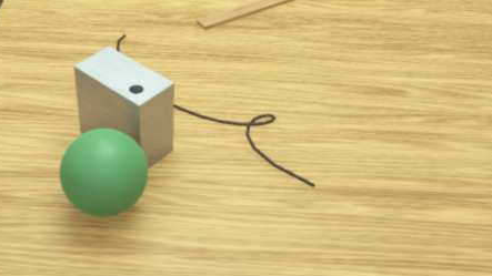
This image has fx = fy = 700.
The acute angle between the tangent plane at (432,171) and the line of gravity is 90 deg.
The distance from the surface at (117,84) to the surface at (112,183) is 9.6 cm.
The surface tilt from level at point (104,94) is 90 deg.
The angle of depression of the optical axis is 42 deg.
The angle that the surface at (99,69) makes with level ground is 0 deg.
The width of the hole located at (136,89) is 1.3 cm.
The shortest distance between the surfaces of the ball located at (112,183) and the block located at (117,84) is 0.9 cm.
